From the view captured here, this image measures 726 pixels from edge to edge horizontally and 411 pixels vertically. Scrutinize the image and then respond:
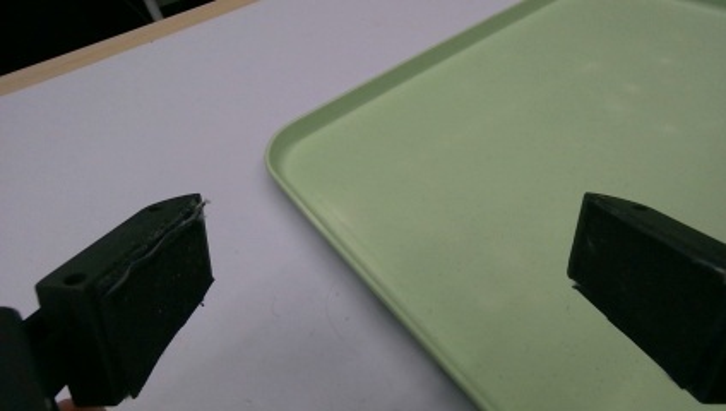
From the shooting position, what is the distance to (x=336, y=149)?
9.30 inches

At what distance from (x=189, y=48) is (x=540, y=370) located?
0.372 metres

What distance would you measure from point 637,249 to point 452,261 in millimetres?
108

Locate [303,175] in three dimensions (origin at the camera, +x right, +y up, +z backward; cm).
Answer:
(-3.5, 1.8, -22.5)

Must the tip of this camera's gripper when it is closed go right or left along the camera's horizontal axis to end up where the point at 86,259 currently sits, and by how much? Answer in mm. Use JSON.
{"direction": "left", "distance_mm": 58}

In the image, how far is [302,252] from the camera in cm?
19.4

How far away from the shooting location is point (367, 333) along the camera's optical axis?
0.542ft

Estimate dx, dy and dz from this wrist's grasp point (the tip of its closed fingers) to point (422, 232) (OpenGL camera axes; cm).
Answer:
(2.1, -0.8, -8.1)

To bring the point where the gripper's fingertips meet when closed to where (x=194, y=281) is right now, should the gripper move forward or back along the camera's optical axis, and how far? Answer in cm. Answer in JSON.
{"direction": "back", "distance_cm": 3.0}

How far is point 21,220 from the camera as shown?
22.0 cm

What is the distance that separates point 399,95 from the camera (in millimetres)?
267

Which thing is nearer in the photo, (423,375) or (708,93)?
(423,375)

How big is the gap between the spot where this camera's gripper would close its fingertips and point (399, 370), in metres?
0.076

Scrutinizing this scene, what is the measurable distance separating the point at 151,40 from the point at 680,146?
439 millimetres

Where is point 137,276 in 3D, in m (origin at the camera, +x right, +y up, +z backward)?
(-0.040, -0.013, -0.065)

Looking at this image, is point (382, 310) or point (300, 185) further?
point (300, 185)

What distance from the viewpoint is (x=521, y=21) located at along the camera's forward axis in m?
0.326

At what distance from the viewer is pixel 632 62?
0.274 metres

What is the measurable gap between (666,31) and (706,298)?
34.0cm

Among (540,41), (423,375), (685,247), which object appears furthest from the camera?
(540,41)

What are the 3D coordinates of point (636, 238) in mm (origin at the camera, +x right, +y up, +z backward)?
(57, -7, -76)

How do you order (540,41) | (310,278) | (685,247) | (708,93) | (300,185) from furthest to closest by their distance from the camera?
(540,41), (708,93), (300,185), (310,278), (685,247)

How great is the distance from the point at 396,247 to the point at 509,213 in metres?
0.064

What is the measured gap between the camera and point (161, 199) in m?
0.225

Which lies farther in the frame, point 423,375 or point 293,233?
point 293,233

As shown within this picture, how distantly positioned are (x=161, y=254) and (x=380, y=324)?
11.6cm

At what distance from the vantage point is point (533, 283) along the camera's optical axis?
17.2 cm
